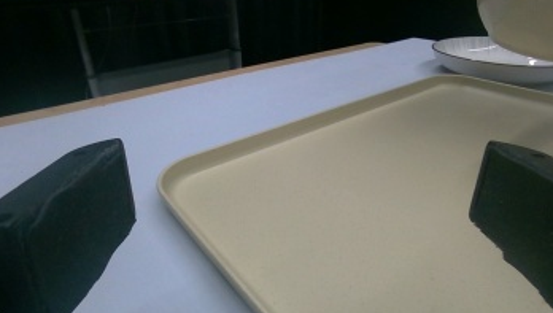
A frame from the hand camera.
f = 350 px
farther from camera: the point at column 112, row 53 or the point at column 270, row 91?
point at column 112, row 53
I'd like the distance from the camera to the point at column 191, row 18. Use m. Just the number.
1.84
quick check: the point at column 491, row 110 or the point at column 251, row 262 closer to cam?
point at column 251, row 262
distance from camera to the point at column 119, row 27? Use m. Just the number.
1.68
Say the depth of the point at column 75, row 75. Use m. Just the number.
1.55
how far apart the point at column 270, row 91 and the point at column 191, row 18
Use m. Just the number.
1.62
